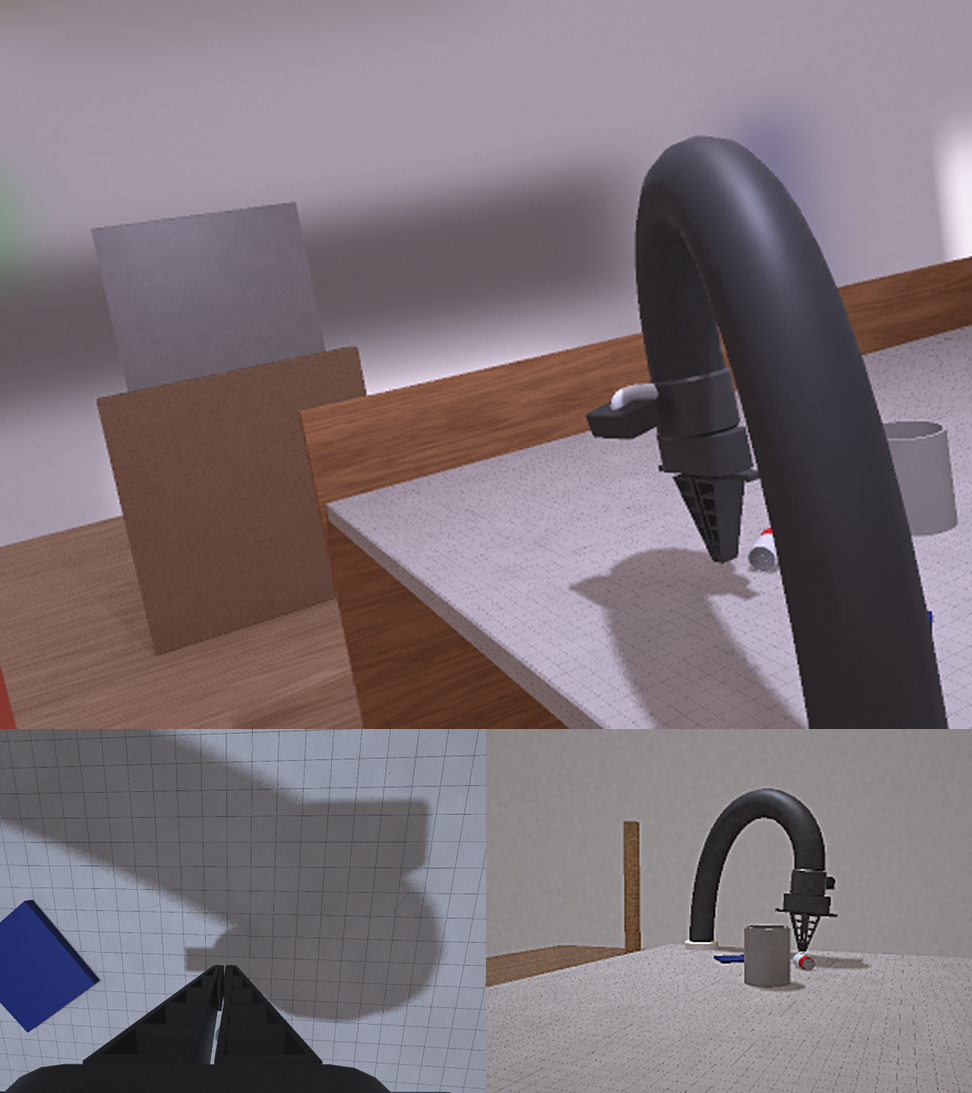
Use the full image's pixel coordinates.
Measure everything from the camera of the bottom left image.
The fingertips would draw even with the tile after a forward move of 3.2 centimeters.
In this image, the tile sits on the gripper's left.
